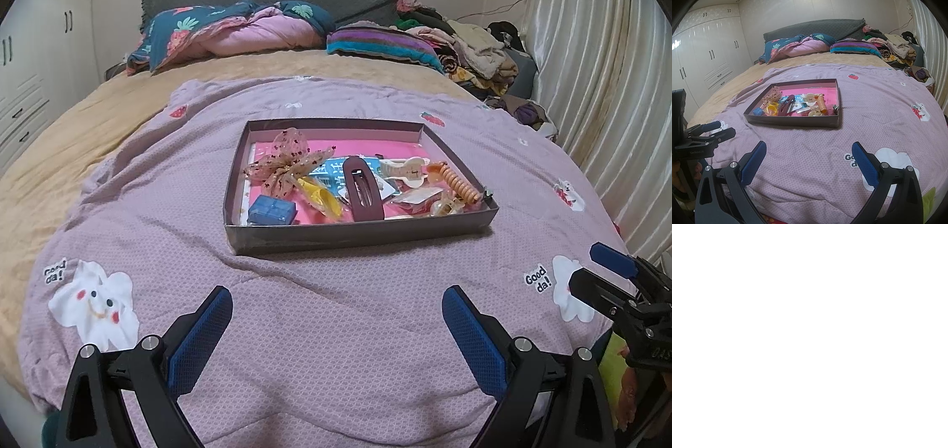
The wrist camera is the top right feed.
The distance separating the shallow dark tray at x=792, y=121 and the blue box at x=757, y=111 is roughly 14.6 cm.
The blue box at x=757, y=111 is at a depth of 33.0 cm.
The distance of the surface at x=852, y=128 from the maroon hair clip at x=786, y=105 is about 20.8 cm.
Between the maroon hair clip at x=786, y=105 and the shallow dark tray at x=792, y=121, the one lying at greater depth is the maroon hair clip.
Along the optical axis, the surface at x=868, y=60 is offset behind the surface at x=852, y=128 by 50.7 cm.
The distance between the camera and the surface at x=726, y=95 comes out to 67.4 cm.
